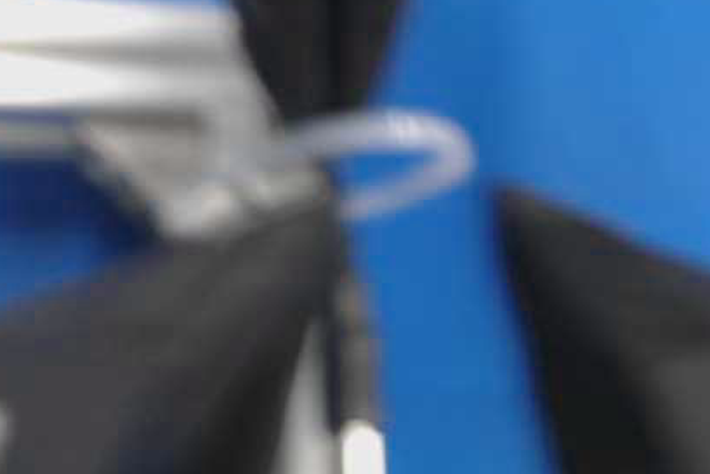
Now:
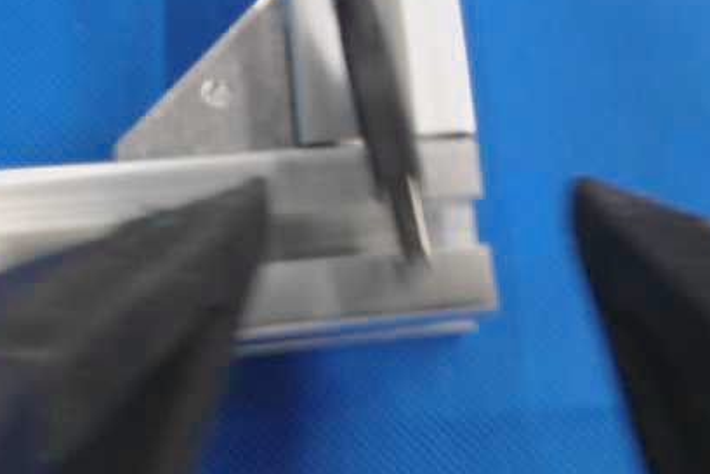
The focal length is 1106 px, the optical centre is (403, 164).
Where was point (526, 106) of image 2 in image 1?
out of view
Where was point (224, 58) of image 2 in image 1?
out of view
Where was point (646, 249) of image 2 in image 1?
on the gripper
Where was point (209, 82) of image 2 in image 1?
out of view
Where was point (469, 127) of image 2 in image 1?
out of view
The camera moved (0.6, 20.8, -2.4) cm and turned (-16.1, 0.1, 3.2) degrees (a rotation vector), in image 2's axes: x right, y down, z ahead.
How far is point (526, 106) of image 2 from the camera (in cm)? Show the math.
Same point in image 1: out of view, so can't triangulate
Estimated depth ≈ 22.2 cm
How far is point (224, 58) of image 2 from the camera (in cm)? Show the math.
Same point in image 1: out of view, so can't triangulate
Estimated depth ≈ 19.1 cm
